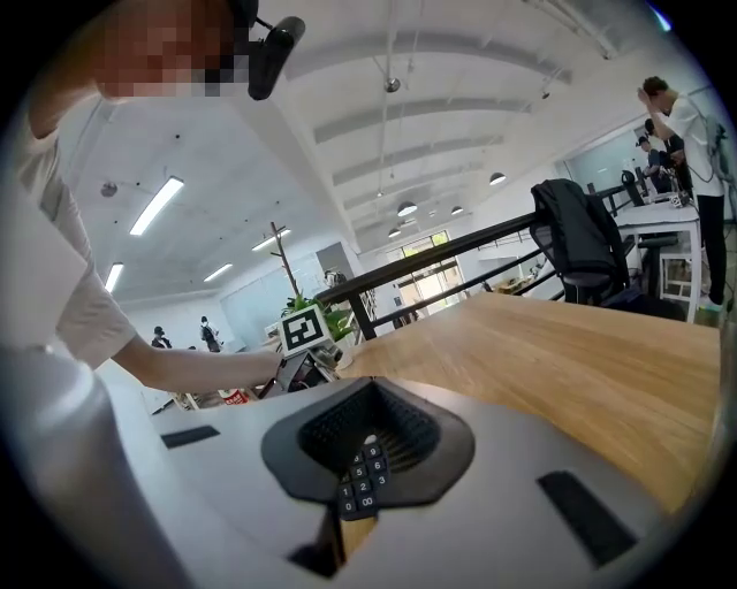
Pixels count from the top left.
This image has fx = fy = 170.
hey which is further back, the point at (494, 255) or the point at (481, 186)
The point at (494, 255).
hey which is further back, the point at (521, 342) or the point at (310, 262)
The point at (310, 262).
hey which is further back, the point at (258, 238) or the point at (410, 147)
The point at (258, 238).
